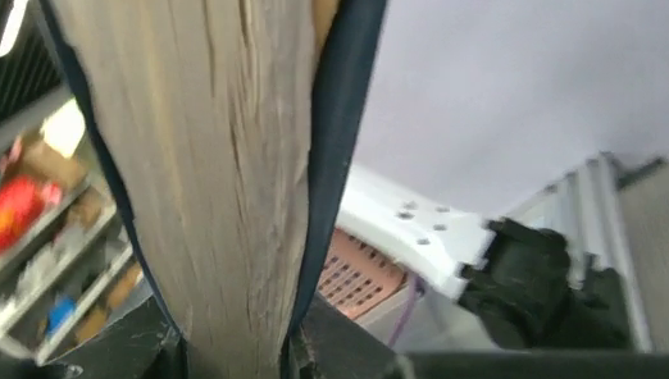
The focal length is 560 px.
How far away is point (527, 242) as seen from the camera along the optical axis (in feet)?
1.538

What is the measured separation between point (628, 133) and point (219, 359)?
29.34 inches

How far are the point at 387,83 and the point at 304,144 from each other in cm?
69.3

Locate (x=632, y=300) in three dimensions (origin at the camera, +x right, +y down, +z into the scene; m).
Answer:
(0.258, 0.098, 0.528)

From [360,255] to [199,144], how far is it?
0.841 metres

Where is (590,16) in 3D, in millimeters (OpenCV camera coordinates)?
(275, -190, 659)

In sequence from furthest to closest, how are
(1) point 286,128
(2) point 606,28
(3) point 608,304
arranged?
(2) point 606,28
(3) point 608,304
(1) point 286,128

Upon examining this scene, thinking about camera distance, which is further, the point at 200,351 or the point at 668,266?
the point at 668,266

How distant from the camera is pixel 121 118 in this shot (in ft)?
0.229

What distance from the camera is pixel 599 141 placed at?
0.742m

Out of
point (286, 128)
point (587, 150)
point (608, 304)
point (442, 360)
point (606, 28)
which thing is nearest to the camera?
point (442, 360)

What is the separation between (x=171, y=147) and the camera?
0.237ft

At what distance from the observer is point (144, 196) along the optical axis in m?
0.075

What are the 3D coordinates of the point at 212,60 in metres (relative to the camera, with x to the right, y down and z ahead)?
(-0.015, -0.016, 0.067)

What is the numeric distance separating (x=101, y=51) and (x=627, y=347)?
51.2 centimetres

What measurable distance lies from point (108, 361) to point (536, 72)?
70.7 centimetres

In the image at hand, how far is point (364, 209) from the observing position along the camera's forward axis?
0.488 metres

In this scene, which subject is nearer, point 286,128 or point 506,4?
point 286,128

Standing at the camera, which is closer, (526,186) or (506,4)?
(506,4)

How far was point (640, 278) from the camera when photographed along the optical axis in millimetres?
550

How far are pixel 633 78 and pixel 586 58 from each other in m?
0.058

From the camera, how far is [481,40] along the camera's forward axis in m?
0.697

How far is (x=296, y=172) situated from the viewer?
0.254 feet
